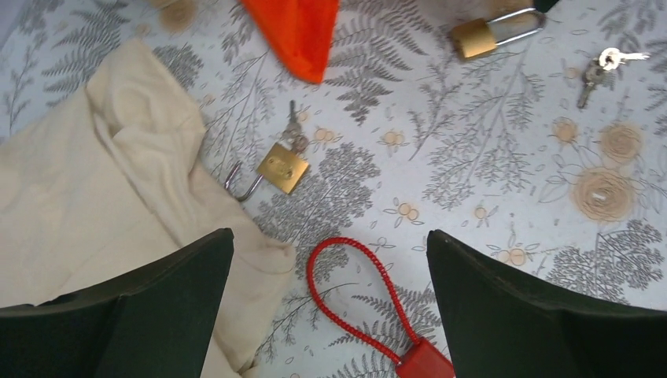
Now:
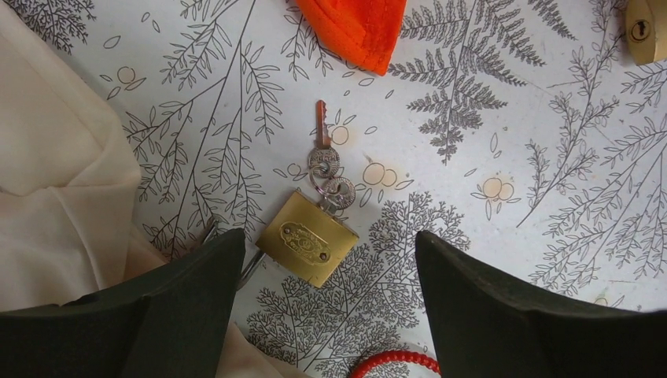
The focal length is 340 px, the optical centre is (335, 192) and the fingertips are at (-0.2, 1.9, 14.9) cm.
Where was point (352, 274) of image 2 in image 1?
[310, 192]
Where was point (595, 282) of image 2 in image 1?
[473, 196]
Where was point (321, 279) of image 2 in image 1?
[289, 187]
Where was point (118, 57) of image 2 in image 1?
[205, 91]
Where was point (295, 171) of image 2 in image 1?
[279, 136]
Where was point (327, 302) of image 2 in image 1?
[296, 209]
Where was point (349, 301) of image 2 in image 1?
[309, 209]
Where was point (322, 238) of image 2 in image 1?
[288, 164]
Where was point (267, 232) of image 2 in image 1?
[262, 164]
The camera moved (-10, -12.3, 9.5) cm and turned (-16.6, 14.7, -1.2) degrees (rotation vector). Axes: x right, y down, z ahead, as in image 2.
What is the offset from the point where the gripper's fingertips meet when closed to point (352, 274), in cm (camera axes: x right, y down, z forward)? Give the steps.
In image 1: (310, 192)
Lens distortion: small
Without the rotation = (310, 192) rotated by (16.6, -14.7, 1.2) degrees = (216, 86)
Disparity in y = 86 - 274 = -188 px
Pixels from centre = 86 - 192 = -106 px
Depth = (focal length · move down - pixels from centre · move ahead) / disparity = (340 · (-12.3) - (-106) · 9.5) / (-188) = (-4182 - (-1007)) / (-188) = -3175 / (-188) = 16.9 cm
Right of the camera = (x - centre x) · depth / focal length = (352 - 335) · 16.9 / 340 = 0.8 cm
Down from the camera = (y - centre y) · depth / focal length = (274 - 192) · 16.9 / 340 = 4.1 cm
Offset = (right, down, depth) - fingertips = (0.8, 4.1, 16.9) - (-0.2, 1.9, 14.9) = (1.0, 2.2, 2.0) cm
Between the fingers? no
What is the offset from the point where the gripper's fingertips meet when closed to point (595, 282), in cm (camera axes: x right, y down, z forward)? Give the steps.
In image 1: (473, 196)
Lens distortion: small
Without the rotation = (473, 196) rotated by (16.6, -14.7, 1.2) degrees = (383, 100)
Disparity in x = 383 - 595 = -212 px
Pixels from centre = 383 - 335 = 48 px
Depth = (focal length · move right - pixels from centre · move ahead) / disparity = (340 · (-10) - 48 · 9.5) / (-212) = (-3400 - 456) / (-212) = -3856 / (-212) = 18.2 cm
Right of the camera ≈ 14.2 cm
Down from the camera ≈ 4.9 cm
Offset = (right, down, depth) - fingertips = (14.2, 4.9, 18.2) - (-0.2, 1.9, 14.9) = (14.4, 3.0, 3.3) cm
Between the fingers? no
